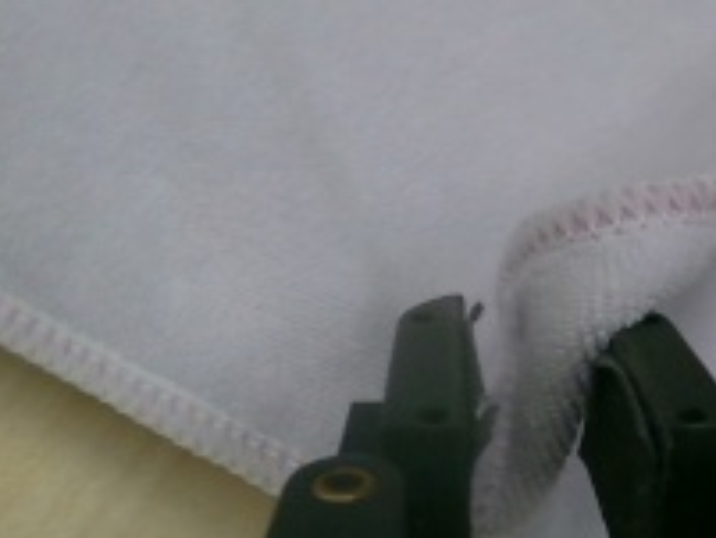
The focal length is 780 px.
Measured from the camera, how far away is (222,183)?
0.528ft

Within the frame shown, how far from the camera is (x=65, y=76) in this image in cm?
16.5

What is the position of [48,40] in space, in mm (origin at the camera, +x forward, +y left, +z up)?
(168, 62, 46)

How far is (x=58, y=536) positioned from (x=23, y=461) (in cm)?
1.4

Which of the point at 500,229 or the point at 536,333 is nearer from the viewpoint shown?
the point at 536,333

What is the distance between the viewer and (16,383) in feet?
0.42

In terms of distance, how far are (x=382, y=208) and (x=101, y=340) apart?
6.3cm

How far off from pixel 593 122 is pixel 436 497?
13.9 cm

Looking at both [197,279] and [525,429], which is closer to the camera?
[525,429]

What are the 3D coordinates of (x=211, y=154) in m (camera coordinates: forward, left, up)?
(0.164, 0.029, 0.023)

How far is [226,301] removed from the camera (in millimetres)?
144

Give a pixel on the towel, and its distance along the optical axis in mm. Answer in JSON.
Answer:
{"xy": [236, 101], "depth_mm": 171}

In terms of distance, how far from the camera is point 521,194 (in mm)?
178

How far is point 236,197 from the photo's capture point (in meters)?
0.16

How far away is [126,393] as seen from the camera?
12.0 cm

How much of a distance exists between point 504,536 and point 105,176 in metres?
0.10

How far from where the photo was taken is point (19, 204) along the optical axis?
0.471ft

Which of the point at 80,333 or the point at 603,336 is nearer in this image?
the point at 603,336
